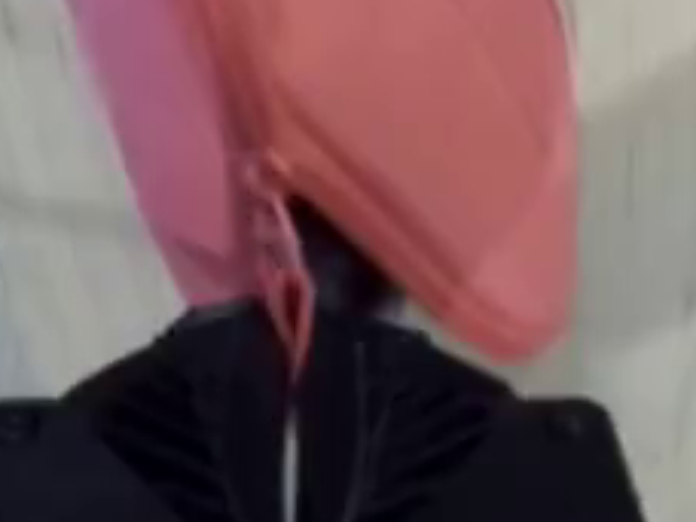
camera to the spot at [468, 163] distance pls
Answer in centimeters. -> About 21 cm.
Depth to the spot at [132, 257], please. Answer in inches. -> Close to 12 in.
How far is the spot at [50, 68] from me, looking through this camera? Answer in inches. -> Roughly 11 in.
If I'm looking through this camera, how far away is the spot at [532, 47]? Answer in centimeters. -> About 22 cm from the camera.
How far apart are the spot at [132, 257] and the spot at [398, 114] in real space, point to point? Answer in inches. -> Somewhere around 5 in.
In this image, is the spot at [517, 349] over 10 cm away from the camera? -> yep
